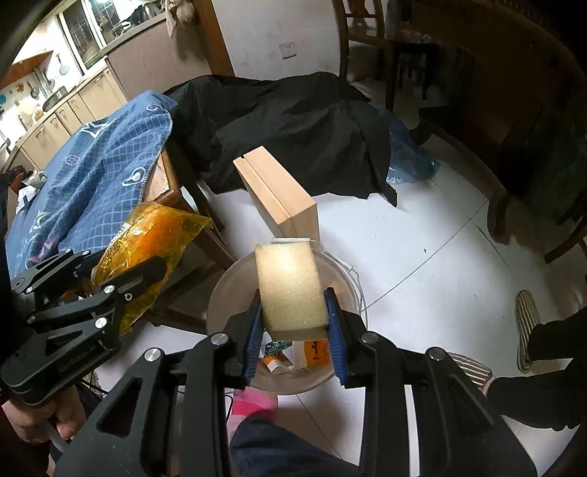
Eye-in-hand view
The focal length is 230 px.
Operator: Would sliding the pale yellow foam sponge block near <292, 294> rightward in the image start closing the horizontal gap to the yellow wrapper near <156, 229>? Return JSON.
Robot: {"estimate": "no"}
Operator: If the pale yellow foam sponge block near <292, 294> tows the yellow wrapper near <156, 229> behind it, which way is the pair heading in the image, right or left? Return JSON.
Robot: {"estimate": "right"}
